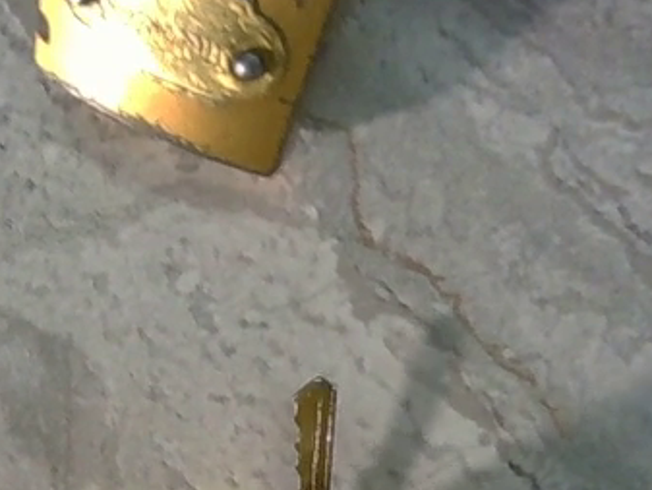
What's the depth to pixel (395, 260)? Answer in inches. About 3.6 inches.
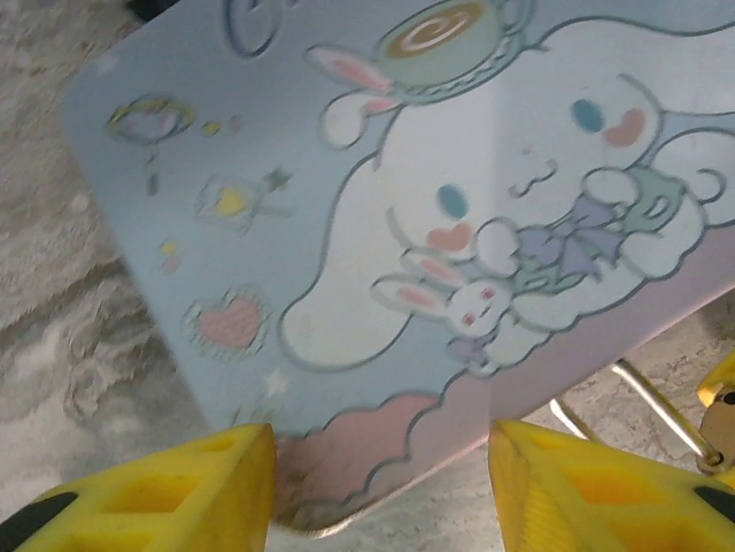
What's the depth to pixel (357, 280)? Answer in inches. About 3.9 inches.
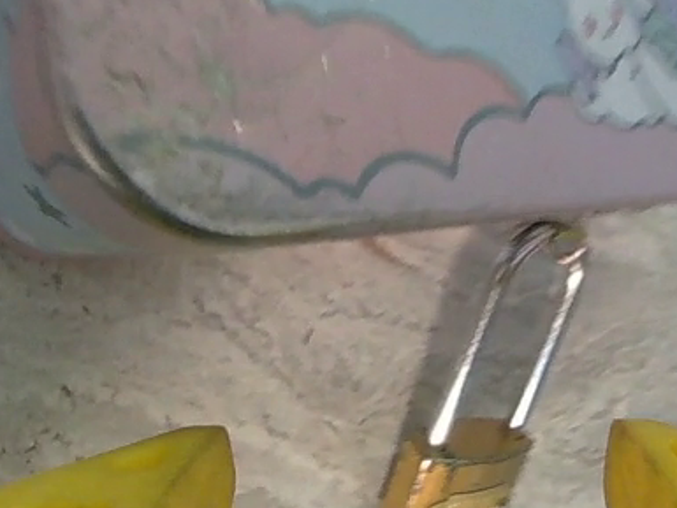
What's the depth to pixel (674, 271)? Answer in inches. About 8.3 inches.
